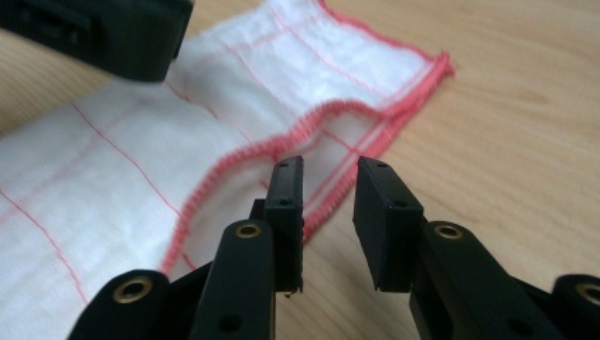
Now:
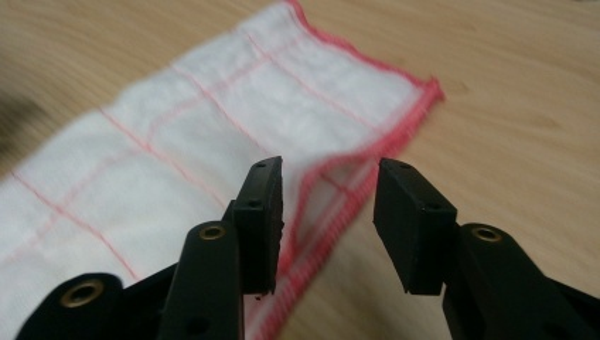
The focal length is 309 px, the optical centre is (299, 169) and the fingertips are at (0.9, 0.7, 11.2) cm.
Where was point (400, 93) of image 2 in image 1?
[412, 67]
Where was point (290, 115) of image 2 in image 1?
[308, 82]
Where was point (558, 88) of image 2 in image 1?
[552, 66]
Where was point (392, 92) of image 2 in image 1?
[404, 66]
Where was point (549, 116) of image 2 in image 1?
[537, 92]
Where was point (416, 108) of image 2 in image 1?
[427, 80]
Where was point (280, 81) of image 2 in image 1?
[300, 52]
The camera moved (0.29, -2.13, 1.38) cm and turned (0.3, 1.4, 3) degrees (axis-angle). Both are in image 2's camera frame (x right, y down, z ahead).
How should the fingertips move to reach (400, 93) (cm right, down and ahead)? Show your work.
Match in image 1: (412, 67)
Lens distortion: small
Corrected for the turn = (412, 67) rotated by (-0.3, -1.4, -3) degrees = (398, 64)
Parallax in y = 64 − 93 = -29 px
Pixels from centre = 64 − 169 = -105 px
Depth = (focal length × move down − pixels from centre × move ahead) ÷ parallax = (309 × (-2.13) − (-105) × 1.38) ÷ (-29) = (-658.17 − (-144.9)) ÷ (-29) = -513.27 ÷ (-29) = 17.7 cm
Right of the camera = (x − centre x) × depth ÷ focal length = (400 − 299) × 17.7 ÷ 309 = 5.8 cm
Down from the camera = (y − centre y) × depth ÷ focal length = (93 − 169) × 17.7 ÷ 309 = -4.4 cm
From the fingertips = (right, down, depth) − fingertips = (5.8, -4.4, 17.7) − (0.9, 0.7, 11.2) = (4.9, -5.1, 6.5) cm
Is that point where the fingertips would close? no
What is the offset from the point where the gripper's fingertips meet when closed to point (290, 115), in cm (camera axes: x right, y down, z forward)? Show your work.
Match in image 1: (308, 82)
Lens distortion: small
Corrected for the turn = (308, 82) rotated by (-0.3, -1.4, -3) degrees = (296, 84)
Parallax in y = 84 − 115 = -31 px
Pixels from centre = 84 − 169 = -85 px
Depth = (focal length × move down − pixels from centre × move ahead) ÷ parallax = (309 × (-2.13) − (-85) × 1.38) ÷ (-31) = (-658.17 − (-117.3)) ÷ (-31) = -540.87 ÷ (-31) = 17.4 cm
Right of the camera = (x − centre x) × depth ÷ focal length = (290 − 299) × 17.4 ÷ 309 = -0.5 cm
Down from the camera = (y − centre y) × depth ÷ focal length = (115 − 169) × 17.4 ÷ 309 = -3.0 cm
From the fingertips = (right, down, depth) − fingertips = (-0.5, -3.0, 17.4) − (0.9, 0.7, 11.2) = (-1.4, -3.7, 6.2) cm
Is that point where the fingertips would close? no
